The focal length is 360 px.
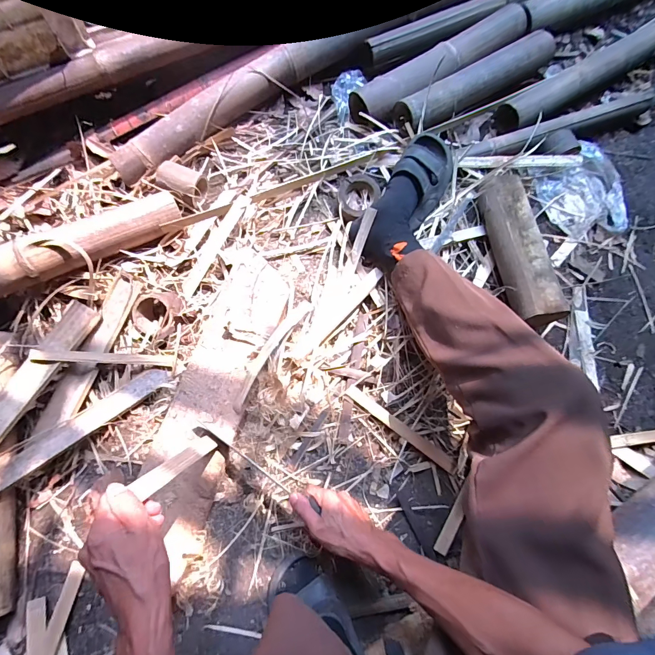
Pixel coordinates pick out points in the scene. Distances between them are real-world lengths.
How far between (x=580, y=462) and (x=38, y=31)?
41.71 inches

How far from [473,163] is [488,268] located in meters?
0.21

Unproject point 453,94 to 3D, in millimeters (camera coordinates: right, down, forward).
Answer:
(257, -474, 735)

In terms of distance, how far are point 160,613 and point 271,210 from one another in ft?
2.11

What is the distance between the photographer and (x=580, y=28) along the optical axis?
861mm

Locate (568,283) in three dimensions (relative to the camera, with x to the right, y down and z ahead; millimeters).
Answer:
(485, -88, 727)

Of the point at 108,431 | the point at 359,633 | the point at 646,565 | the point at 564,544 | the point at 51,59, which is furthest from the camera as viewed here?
the point at 51,59

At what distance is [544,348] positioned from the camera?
423 millimetres

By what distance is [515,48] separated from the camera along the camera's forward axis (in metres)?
0.79

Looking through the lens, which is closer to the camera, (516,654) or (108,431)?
(516,654)

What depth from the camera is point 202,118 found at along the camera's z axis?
0.75 m

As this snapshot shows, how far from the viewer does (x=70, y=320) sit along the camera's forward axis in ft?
2.07

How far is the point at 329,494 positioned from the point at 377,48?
0.91 metres

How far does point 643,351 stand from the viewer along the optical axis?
0.68 metres

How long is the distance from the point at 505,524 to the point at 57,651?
0.66m

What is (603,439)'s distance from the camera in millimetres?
369

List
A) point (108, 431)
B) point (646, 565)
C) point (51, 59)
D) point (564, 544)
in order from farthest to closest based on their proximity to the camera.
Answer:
point (51, 59)
point (108, 431)
point (646, 565)
point (564, 544)

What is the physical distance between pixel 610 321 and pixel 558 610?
550 millimetres

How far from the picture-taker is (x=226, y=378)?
60.8 cm

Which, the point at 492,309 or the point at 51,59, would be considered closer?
the point at 492,309

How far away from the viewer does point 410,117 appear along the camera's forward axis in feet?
2.40

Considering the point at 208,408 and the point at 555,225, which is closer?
the point at 208,408

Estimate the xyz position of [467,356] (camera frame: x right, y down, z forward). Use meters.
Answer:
(0.185, 0.038, 0.479)
